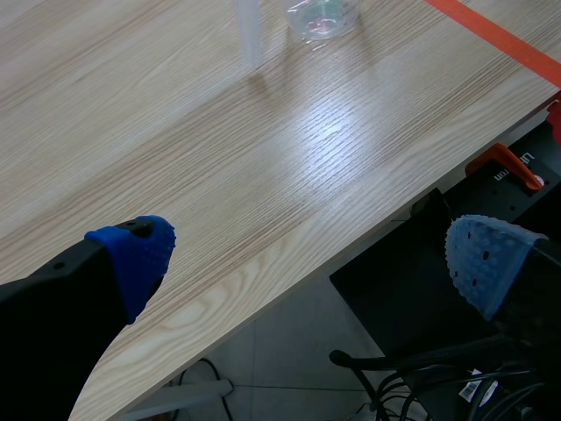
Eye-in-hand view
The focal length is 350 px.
Prompt: Please identify which of the orange clamp located at (508, 166) and the point at (312, 73) is nearest the camera.
Response: The point at (312, 73)

Prompt: how far is the point at (544, 194) from the orange clamp located at (508, 166) in real life
Response: 57 mm

Prompt: Between the point at (91, 21) and the point at (145, 267), what's closest to the camera?
Response: The point at (145, 267)

